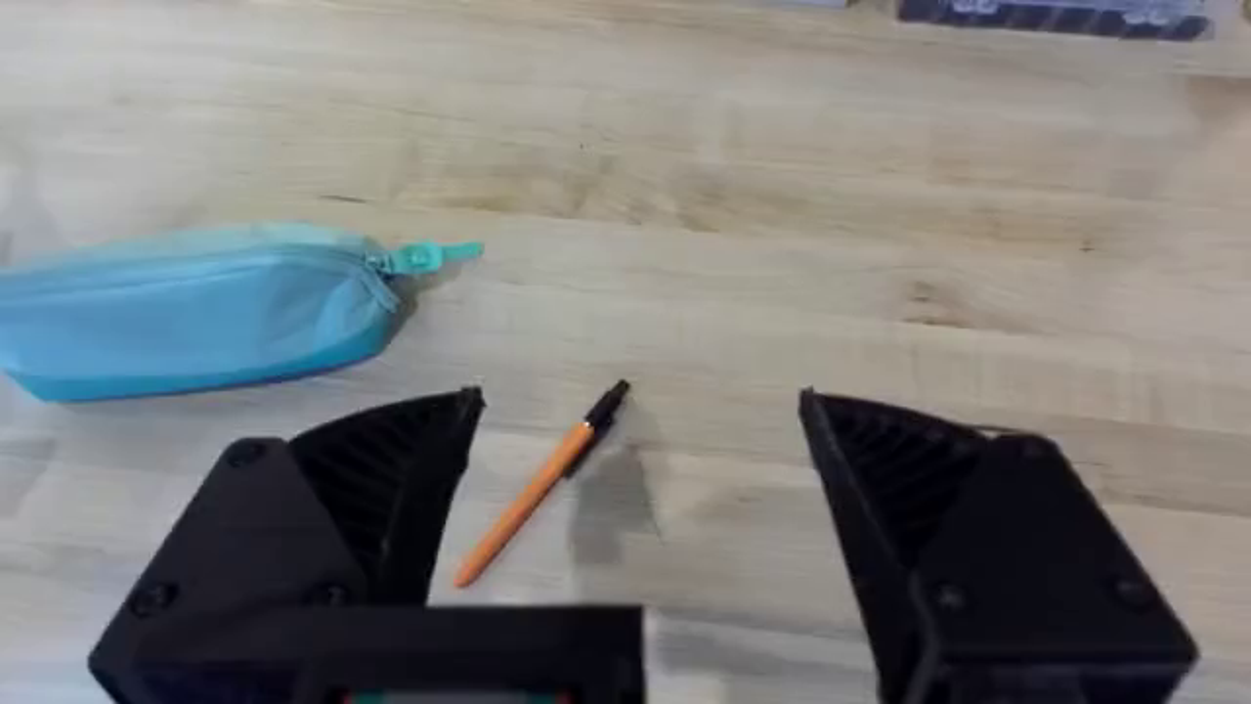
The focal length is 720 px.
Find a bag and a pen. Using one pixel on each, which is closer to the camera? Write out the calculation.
Bag: pixel (223, 306), depth ≈ 36.1 cm
Pen: pixel (579, 437), depth ≈ 40.4 cm
Comparison: 36.1 < 40.4
Closer: bag
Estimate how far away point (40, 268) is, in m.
0.353
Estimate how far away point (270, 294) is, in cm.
36.3
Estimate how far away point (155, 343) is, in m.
0.381
